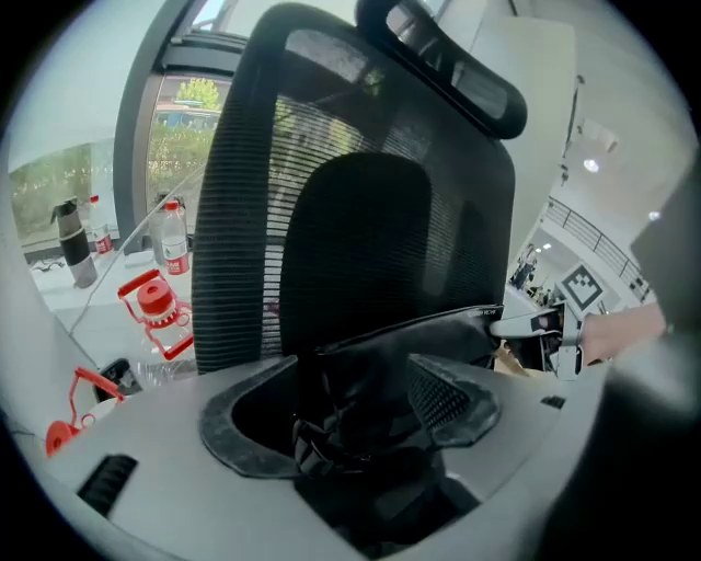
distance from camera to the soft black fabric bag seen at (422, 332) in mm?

123 mm from the camera.

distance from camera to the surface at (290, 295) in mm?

103 mm from the camera.

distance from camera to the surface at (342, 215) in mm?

114 mm from the camera.

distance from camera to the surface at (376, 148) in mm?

118 mm from the camera.

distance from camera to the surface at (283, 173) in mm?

92 mm from the camera.

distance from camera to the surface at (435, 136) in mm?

149 mm from the camera.

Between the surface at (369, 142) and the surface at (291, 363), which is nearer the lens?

The surface at (291, 363) is nearer the lens.

